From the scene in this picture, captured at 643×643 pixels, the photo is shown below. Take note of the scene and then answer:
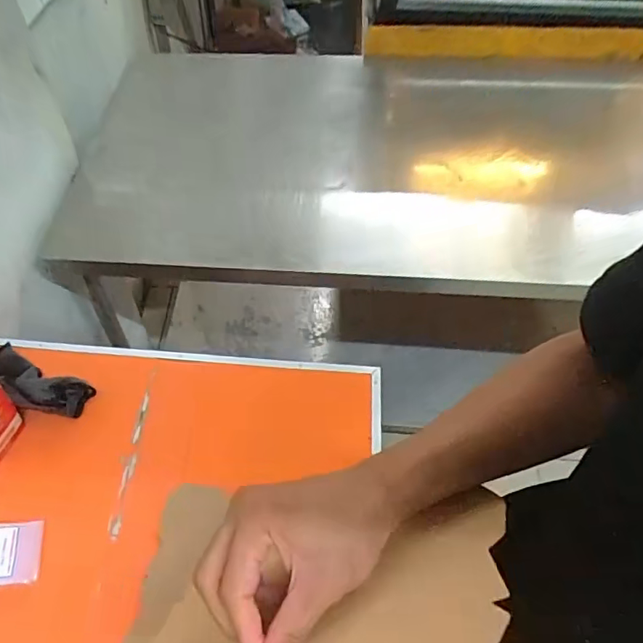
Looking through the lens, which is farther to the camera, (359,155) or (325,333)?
(325,333)

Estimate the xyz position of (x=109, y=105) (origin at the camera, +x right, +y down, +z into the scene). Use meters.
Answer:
(-0.562, -0.568, 1.354)

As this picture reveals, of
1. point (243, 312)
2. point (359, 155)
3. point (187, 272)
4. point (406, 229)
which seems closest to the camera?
point (187, 272)

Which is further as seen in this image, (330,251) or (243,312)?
(243,312)

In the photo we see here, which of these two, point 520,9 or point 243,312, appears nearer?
point 520,9

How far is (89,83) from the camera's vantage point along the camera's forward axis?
4.154 ft

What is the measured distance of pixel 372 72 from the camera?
4.255 feet

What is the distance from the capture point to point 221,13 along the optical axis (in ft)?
7.27

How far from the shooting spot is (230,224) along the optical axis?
962mm

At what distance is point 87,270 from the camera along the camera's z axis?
0.90 meters

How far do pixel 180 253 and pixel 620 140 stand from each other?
1191 millimetres

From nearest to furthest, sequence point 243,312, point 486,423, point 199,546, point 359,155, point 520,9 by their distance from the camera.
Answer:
point 486,423 → point 199,546 → point 520,9 → point 359,155 → point 243,312

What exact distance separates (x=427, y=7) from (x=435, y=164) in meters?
0.37

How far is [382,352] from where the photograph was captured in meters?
1.62

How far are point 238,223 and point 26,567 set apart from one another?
0.63m

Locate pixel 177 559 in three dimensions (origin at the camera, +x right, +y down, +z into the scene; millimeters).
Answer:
(-182, 303, 626)

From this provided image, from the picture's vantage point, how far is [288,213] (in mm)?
968

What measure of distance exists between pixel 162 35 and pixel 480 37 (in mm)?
935

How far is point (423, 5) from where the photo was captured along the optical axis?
1247 millimetres

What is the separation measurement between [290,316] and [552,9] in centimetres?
97.3

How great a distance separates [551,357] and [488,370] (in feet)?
3.93

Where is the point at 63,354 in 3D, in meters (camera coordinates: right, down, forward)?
(-0.415, 0.054, 0.793)

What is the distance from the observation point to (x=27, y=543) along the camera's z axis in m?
0.60
